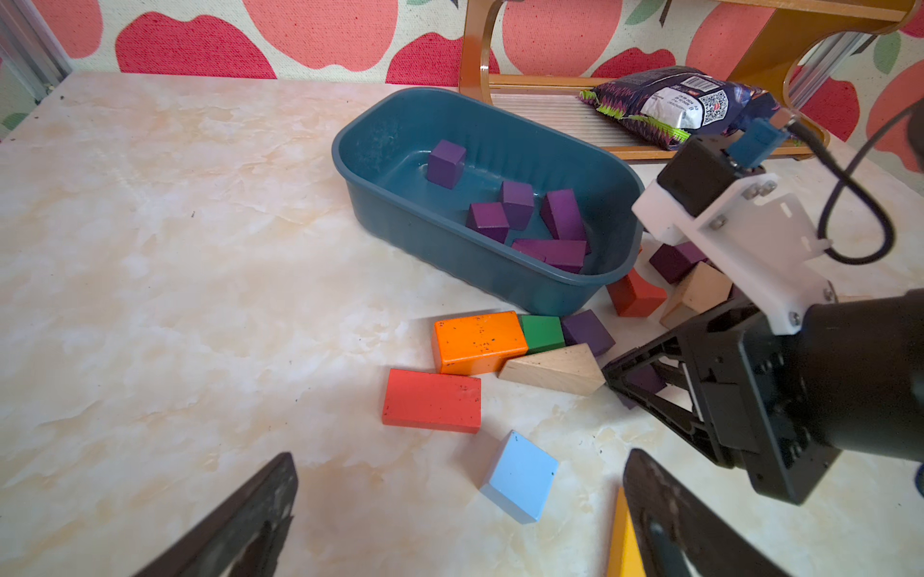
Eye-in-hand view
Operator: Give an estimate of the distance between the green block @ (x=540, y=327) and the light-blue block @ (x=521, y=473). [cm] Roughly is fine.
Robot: That's roughly 10 cm.
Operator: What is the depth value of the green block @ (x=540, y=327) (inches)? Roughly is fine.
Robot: It's 9 in away.
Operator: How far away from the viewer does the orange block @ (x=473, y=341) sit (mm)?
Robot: Looks like 210 mm.
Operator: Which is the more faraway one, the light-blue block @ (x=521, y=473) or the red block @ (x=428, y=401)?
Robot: The red block is further.
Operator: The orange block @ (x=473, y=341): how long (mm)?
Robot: 61 mm end to end.
